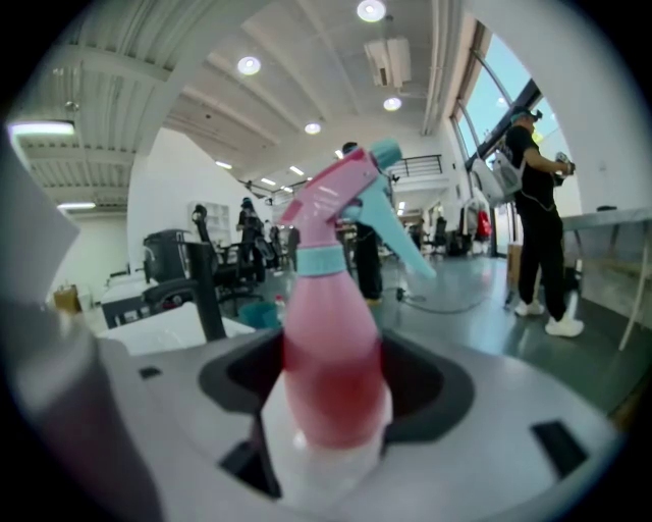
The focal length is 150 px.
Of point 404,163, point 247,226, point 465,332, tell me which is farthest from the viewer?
point 404,163

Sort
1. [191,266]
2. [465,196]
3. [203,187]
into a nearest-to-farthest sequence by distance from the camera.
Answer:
[191,266] → [203,187] → [465,196]

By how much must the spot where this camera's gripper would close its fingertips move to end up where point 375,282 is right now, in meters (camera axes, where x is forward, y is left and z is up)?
(1.328, -0.441, -0.210)

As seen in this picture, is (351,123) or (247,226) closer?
(247,226)

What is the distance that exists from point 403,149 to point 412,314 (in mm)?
6453

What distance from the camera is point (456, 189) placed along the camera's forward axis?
150.65 inches

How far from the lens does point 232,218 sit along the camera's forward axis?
375.1 cm

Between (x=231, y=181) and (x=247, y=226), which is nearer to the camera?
(x=247, y=226)

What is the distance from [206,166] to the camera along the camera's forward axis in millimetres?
2952

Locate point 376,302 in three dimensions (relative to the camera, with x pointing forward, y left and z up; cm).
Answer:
(145.5, -45.8, -46.5)

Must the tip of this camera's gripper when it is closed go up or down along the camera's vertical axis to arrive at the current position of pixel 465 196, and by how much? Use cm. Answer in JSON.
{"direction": "up", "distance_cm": 178.9}

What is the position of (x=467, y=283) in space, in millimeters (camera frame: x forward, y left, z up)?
(1610, -1807, -374)

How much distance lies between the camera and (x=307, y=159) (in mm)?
6368

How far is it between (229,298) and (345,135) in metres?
7.14

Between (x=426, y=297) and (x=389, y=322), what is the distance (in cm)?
69.0

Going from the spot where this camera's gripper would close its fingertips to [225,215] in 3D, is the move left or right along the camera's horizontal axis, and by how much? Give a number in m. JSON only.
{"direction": "left", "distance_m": 2.784}

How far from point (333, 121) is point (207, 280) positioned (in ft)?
25.90

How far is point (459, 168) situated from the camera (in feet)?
11.04

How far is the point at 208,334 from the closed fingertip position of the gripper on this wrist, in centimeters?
23.5

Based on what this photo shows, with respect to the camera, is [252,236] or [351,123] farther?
[351,123]

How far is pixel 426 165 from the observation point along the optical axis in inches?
189.36

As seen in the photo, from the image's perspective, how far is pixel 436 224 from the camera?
3907 millimetres

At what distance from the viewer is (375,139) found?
17.159 feet

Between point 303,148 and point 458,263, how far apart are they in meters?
7.49

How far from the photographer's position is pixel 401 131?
4.76 meters

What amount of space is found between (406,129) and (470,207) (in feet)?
13.84

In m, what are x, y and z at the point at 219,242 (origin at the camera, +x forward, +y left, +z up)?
(3.323, 2.775, 0.340)
